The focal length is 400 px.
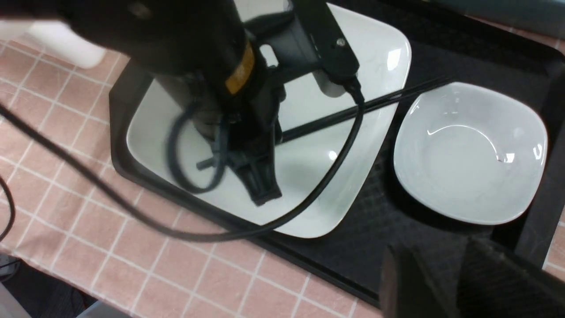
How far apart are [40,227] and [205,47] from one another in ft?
1.123

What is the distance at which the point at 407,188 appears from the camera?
36.6 cm

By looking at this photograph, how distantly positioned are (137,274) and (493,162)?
36.5 centimetres

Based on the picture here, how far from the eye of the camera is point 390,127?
0.402 metres

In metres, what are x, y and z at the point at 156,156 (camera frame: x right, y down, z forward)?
(-0.137, -0.010, 0.408)

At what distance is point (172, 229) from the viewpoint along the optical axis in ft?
1.345

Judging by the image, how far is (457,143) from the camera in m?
0.393

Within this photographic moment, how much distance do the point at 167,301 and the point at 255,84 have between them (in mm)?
258

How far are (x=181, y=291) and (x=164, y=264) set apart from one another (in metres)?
0.032

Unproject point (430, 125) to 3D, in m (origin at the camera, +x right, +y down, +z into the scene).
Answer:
(0.136, -0.040, 0.393)

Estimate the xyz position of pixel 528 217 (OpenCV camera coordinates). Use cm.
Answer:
(21.9, 4.8, 37.1)

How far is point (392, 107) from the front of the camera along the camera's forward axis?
1.314 feet

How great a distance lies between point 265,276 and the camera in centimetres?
39.2

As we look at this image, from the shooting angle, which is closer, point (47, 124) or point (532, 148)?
point (532, 148)

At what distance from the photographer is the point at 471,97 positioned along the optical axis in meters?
0.381

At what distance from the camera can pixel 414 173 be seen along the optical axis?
382 mm

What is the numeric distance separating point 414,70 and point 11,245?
0.460m

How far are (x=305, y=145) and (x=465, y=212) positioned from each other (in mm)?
163

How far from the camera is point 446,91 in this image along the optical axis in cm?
38.2
